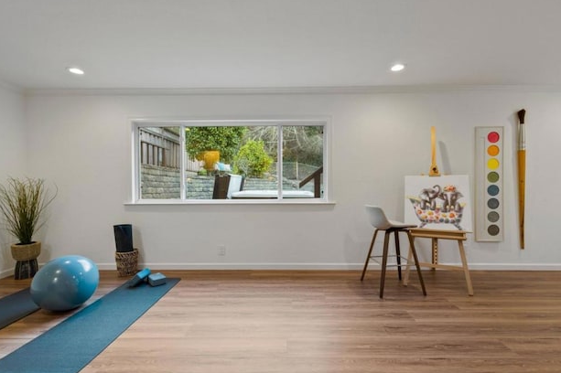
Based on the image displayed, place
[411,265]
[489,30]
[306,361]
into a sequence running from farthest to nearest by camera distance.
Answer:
1. [411,265]
2. [489,30]
3. [306,361]

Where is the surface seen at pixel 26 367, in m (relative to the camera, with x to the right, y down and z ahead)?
(-1.46, 1.04, 1.57)

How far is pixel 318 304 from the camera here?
2.41 meters

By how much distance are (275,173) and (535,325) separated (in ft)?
9.26

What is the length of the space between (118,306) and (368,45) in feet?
10.4

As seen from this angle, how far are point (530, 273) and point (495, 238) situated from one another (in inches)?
20.9

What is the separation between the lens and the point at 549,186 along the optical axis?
3.32 meters

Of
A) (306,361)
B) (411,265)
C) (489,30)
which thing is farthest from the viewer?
(411,265)

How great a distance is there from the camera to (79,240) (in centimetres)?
347

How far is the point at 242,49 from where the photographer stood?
247cm

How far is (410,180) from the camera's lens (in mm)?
3164

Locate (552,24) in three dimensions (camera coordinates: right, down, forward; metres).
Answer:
(2.07, -1.24, 2.08)

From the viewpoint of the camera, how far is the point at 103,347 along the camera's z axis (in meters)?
1.78

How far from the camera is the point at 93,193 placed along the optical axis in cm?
348

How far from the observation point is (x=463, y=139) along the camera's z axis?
337cm

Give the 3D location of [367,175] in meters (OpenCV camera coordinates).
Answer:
(1.09, -0.14, 3.43)

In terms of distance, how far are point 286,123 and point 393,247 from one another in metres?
2.08

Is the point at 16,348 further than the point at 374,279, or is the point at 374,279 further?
the point at 374,279

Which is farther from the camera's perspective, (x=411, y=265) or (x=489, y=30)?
(x=411, y=265)

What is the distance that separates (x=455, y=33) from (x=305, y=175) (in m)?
2.08

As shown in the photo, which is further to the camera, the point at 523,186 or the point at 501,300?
the point at 523,186

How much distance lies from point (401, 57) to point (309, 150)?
1466 mm

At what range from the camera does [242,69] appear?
288cm
